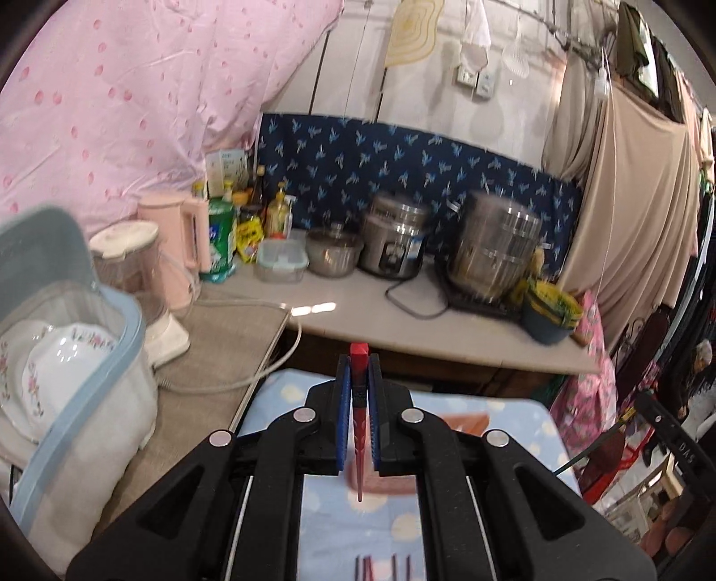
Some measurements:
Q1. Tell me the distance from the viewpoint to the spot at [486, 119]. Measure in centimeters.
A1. 94.3 centimeters.

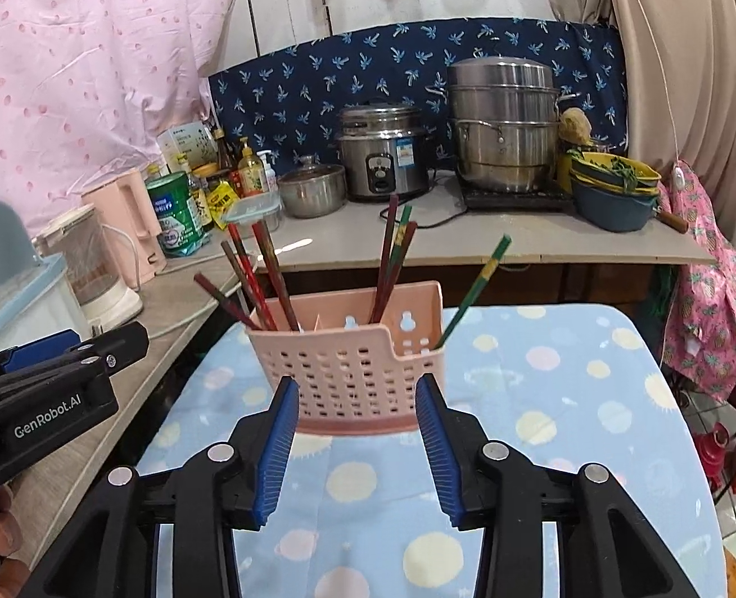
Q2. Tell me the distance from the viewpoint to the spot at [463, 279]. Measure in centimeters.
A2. 72.7 centimeters.

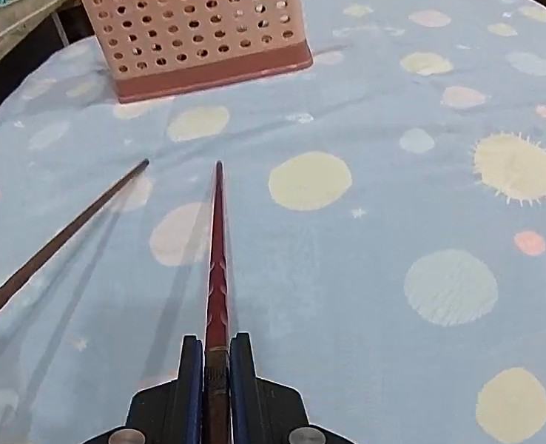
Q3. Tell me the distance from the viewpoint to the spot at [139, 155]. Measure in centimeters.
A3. 33.6 centimeters.

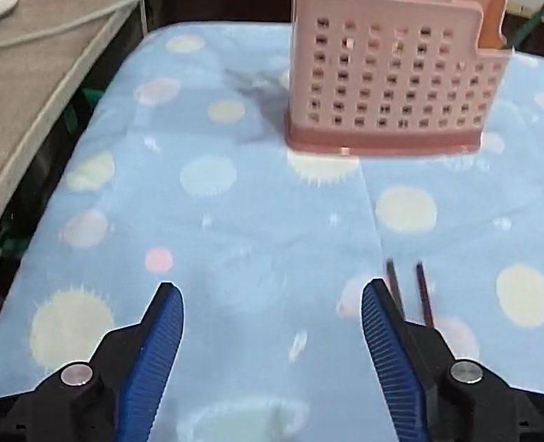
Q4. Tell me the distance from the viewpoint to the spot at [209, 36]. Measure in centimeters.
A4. 48.8 centimeters.

